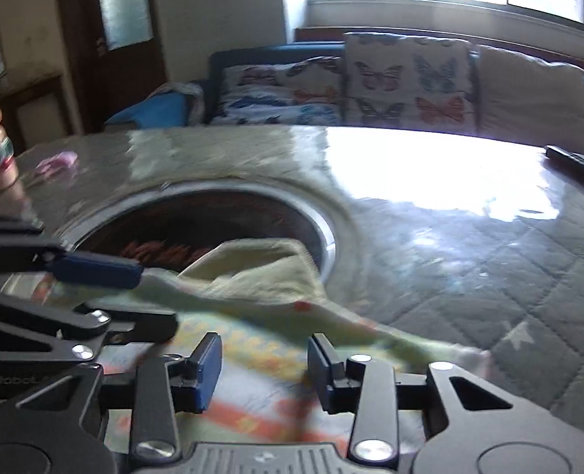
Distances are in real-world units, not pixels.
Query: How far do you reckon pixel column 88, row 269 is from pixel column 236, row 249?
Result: About 10.8 cm
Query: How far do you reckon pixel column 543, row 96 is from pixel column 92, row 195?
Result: About 180.0 cm
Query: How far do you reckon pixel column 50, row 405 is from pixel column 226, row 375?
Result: About 10.2 cm
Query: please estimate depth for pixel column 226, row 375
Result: About 16.2 cm
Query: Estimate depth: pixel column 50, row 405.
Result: About 6.7 cm
